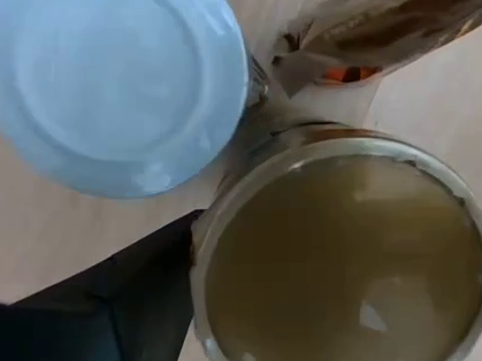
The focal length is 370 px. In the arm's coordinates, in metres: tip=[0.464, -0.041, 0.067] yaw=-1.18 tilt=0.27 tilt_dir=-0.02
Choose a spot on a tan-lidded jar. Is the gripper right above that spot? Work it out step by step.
Tan-lidded jar: pixel (343, 258)
Going straight down, the gripper lands at: (329, 224)
Gap right in the picture ≈ -0.005 m, ignoring height (the point only appears right of the landing spot because of the viewpoint)
Gap up in the picture ≈ 0.005 m, ignoring height (the point only appears below the landing spot because of the viewpoint)
Picture right, in the arm's axes = (cos(yaw), sin(yaw)) = (cos(-1.18), sin(-1.18)) = (0.381, -0.925)
Picture up, in the arm's axes = (-sin(yaw), cos(yaw)) = (0.925, 0.381)
Move = gap right × picture right + gap up × picture up = -0.005 × (0.381, -0.925) + 0.005 × (0.925, 0.381) = (0.003, 0.007) m
Target = tip + move = (0.464, -0.041) + (0.003, 0.007) = (0.467, -0.034) m
Distance to move = √(0.003² + 0.007²) = 0.008 m
Lined up (within 0.02 m)? 0.008 < 0.02, so yes
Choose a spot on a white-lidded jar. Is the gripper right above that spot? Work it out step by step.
White-lidded jar: pixel (111, 71)
Going straight down, the gripper lands at: (329, 224)
Gap right in the picture ≈ -0.045 m
Gap up in the picture ≈ 0.039 m
Picture right, in the arm's axes = (cos(yaw), sin(yaw)) = (cos(-1.18), sin(-1.18)) = (0.381, -0.925)
Picture up, in the arm's axes = (-sin(yaw), cos(yaw)) = (0.925, 0.381)
Move = gap right × picture right + gap up × picture up = -0.045 × (0.381, -0.925) + 0.039 × (0.925, 0.381) = (0.019, 0.056) m
Target = tip + move = (0.464, -0.041) + (0.019, 0.056) = (0.483, 0.015) m
Distance to move = √(0.019² + 0.056²) = 0.059 m
Lined up (within 0.02 m)? 0.059 ≥ 0.02, so no
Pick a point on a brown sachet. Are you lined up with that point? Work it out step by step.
Brown sachet: pixel (428, 5)
Going straight down, the gripper lands at: (329, 224)
Gap right in the picture ≈ 0.009 m
Gap up in the picture ≈ 0.050 m
Picture right, in the arm's axes = (cos(yaw), sin(yaw)) = (cos(-1.18), sin(-1.18)) = (0.381, -0.925)
Picture up, in the arm's axes = (-sin(yaw), cos(yaw)) = (0.925, 0.381)
Move = gap right × picture right + gap up × picture up = 0.009 × (0.381, -0.925) + 0.050 × (0.925, 0.381) = (0.050, 0.011) m
Target = tip + move = (0.464, -0.041) + (0.050, 0.011) = (0.514, -0.030) m
Distance to move = √(0.050² + 0.011²) = 0.051 m
Lined up (within 0.02 m)? 0.051 ≥ 0.02, so no
